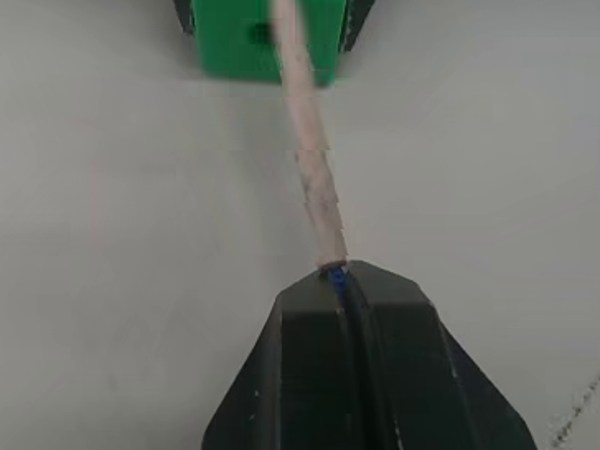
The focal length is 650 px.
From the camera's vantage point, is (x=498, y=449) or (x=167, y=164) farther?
(x=167, y=164)

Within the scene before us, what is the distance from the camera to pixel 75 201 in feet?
0.438

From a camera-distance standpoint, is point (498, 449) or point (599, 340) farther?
point (599, 340)

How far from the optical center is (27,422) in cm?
11.4

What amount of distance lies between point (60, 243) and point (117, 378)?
0.031 meters

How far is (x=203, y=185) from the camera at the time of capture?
0.444 feet

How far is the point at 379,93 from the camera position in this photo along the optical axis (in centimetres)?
14.8

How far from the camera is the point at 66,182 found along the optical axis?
13.5 centimetres

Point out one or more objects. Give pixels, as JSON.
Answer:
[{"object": "lace", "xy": [307, 145]}]

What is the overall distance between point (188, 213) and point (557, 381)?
0.258 feet

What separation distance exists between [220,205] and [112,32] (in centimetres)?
5.4

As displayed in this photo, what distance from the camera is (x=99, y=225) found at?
0.430 feet

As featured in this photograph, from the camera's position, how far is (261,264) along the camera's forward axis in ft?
0.420

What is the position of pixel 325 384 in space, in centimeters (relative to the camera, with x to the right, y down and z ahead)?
(0.3, 1.6, 6.6)

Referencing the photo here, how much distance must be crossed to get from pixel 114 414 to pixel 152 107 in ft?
0.220

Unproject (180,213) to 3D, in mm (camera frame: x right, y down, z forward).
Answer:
(-25, -2, 133)

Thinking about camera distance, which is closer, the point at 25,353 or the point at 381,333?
the point at 381,333

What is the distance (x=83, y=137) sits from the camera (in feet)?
0.461
